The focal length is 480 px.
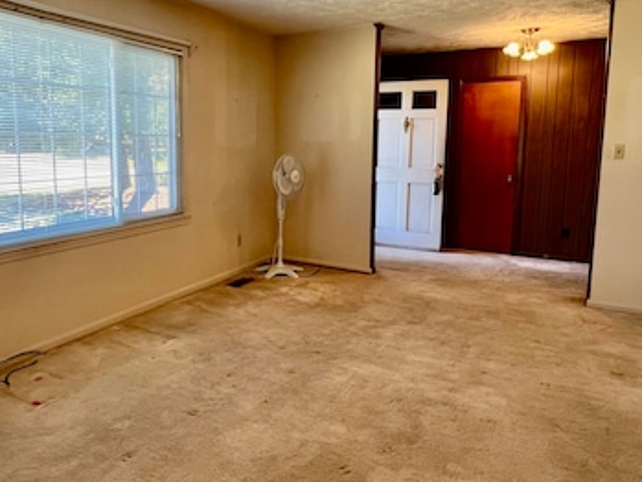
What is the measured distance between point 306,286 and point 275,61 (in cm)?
230

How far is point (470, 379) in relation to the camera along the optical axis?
279cm

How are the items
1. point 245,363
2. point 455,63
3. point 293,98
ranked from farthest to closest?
point 455,63 → point 293,98 → point 245,363

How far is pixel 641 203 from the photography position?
386 cm

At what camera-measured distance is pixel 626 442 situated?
2.31 meters

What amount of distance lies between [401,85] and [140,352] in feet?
14.6

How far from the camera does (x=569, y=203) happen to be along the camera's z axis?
5.59 meters

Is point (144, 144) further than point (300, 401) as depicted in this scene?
Yes

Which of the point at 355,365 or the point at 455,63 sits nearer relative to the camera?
the point at 355,365

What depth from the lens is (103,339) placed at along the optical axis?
3045 mm

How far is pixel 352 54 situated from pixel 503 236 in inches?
113

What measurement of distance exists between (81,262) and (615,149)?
3.93 meters

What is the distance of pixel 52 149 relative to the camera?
2690 millimetres

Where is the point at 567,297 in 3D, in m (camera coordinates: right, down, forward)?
(2.01, 0.43, 4.36)

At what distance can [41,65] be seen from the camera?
254 centimetres

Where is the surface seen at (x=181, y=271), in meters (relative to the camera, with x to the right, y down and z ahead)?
(-1.18, 0.23, 3.90)

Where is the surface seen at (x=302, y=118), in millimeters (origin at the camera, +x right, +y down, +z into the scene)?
(-217, -1262, 4794)

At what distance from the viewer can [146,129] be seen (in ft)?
10.9

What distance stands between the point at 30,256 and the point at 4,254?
0.52 ft

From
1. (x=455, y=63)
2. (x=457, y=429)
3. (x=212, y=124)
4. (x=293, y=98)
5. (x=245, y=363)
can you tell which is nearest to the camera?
(x=457, y=429)

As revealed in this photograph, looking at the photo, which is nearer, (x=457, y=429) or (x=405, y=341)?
(x=457, y=429)

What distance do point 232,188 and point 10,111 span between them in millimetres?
2179

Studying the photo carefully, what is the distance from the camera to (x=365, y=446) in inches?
84.9
